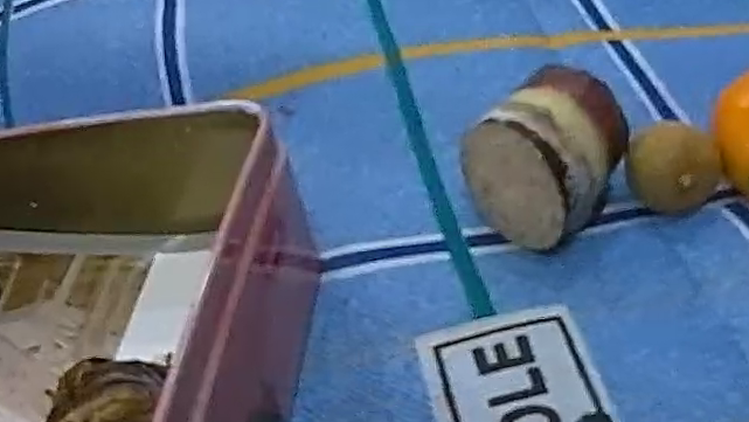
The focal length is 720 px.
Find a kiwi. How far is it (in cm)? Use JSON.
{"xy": [674, 167], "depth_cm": 17.8}
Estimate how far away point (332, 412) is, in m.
0.16
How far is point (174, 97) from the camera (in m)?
0.24
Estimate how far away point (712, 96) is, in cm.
21.9
